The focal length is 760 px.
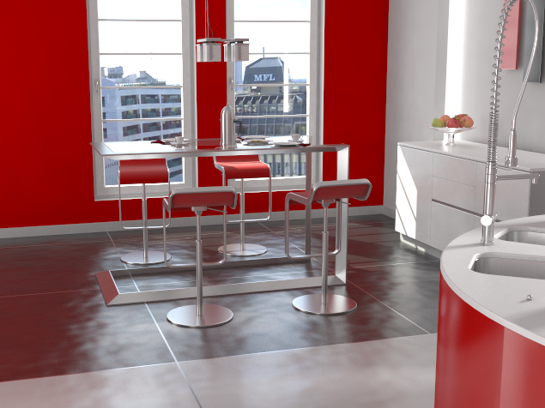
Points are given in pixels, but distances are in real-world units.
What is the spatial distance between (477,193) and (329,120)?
2.45m

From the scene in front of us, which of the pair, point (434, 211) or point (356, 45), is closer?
point (434, 211)

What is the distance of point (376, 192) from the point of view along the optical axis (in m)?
8.01

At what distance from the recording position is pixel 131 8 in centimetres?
702

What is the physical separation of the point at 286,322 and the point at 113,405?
143 cm

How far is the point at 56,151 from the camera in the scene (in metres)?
6.91

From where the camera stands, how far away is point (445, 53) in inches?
273

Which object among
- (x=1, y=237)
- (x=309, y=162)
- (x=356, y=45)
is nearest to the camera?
(x=309, y=162)

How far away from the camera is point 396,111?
768 centimetres

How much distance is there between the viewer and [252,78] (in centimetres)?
751

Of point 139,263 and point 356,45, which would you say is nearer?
point 139,263

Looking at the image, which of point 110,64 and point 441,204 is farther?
point 110,64

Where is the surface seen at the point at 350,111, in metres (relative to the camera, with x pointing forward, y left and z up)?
(7.76, -0.79, 0.94)

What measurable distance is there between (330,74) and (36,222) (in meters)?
3.20

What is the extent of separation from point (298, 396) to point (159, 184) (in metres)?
4.10

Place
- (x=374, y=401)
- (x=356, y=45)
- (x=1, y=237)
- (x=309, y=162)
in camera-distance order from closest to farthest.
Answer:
(x=374, y=401)
(x=309, y=162)
(x=1, y=237)
(x=356, y=45)

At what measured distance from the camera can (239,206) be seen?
24.8 ft

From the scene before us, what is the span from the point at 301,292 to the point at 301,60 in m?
3.13

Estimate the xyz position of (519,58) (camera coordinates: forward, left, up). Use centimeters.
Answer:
(612, -195, 115)

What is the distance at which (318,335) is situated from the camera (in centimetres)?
444

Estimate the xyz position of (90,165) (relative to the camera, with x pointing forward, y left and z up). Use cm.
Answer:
(703, 170, 36)

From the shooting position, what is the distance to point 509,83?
6.26 metres

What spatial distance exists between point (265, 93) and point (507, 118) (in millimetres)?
2386
